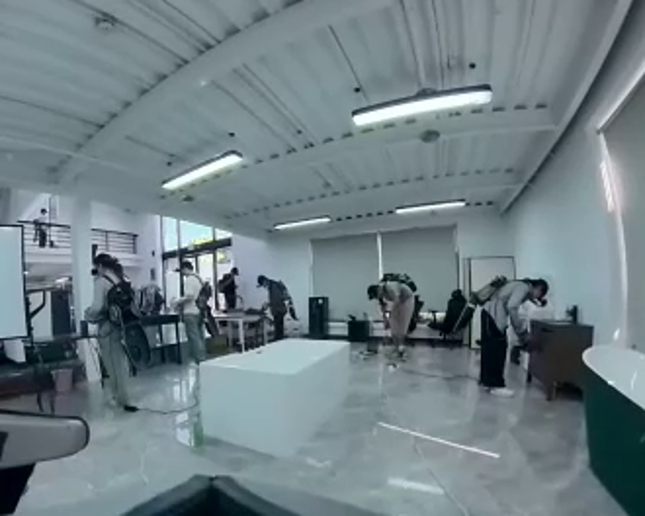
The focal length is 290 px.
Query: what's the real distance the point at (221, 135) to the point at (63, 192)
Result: 2.2m
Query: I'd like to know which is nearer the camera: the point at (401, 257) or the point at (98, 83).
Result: the point at (98, 83)
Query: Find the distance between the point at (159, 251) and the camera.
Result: 4.7m
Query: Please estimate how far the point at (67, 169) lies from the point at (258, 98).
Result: 2.4m
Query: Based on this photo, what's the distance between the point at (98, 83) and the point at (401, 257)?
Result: 5.4m
